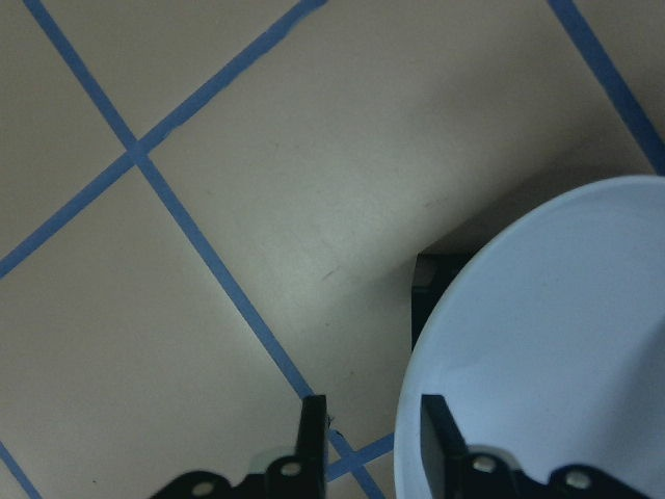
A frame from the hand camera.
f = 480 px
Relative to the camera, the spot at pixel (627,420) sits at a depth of 248mm.
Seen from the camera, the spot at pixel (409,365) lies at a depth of 206mm.
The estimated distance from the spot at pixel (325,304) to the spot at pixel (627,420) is 171mm.
